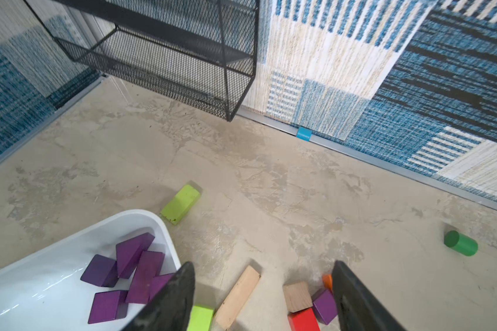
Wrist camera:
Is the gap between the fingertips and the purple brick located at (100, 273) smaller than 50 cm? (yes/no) yes
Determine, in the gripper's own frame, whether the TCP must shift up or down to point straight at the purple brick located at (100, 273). down
